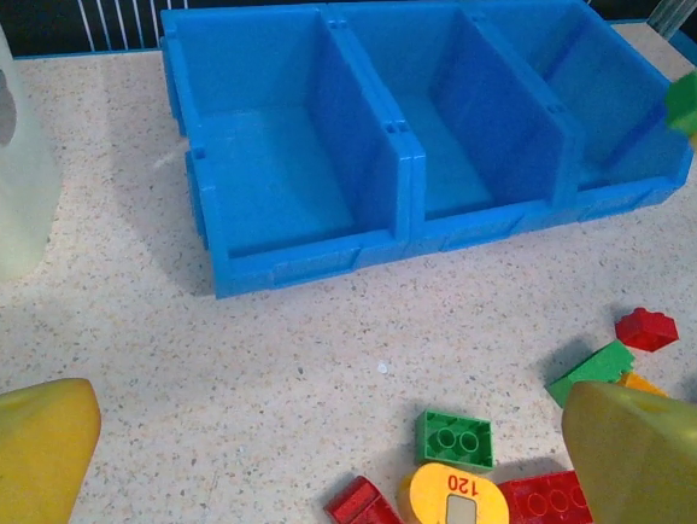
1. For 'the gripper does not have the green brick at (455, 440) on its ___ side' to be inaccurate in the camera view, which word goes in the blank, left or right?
Right.
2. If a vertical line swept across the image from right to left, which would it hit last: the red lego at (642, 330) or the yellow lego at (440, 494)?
The yellow lego.
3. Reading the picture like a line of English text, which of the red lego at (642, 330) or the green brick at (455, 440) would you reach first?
The green brick.
